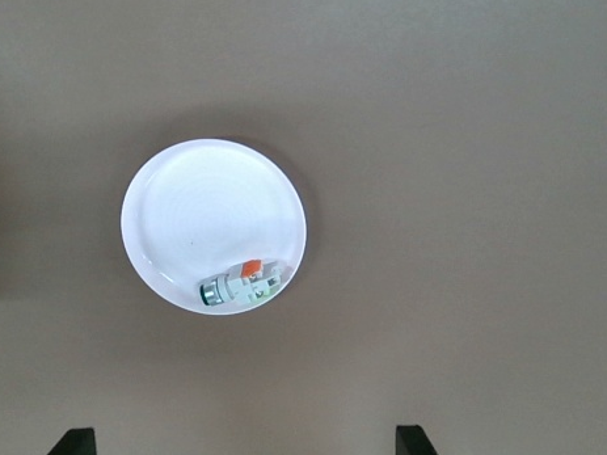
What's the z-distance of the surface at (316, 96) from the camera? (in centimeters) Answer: 48 cm
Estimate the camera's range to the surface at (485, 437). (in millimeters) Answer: 601 mm
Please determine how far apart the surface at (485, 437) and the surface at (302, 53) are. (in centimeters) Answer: 48 cm
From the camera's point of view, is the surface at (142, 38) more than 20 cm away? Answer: Yes
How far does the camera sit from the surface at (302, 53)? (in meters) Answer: 0.46 m
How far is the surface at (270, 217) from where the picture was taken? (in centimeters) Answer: 51 cm
